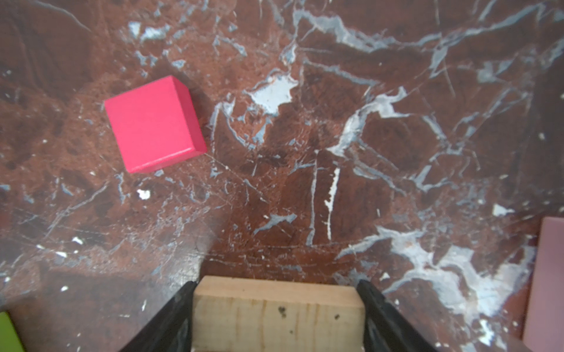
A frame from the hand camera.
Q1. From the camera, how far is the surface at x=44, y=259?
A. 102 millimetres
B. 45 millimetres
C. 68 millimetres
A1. A. 102 millimetres

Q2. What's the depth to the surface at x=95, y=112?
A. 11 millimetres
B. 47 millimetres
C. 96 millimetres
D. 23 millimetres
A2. C. 96 millimetres

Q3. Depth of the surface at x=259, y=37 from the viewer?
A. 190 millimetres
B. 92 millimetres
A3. B. 92 millimetres

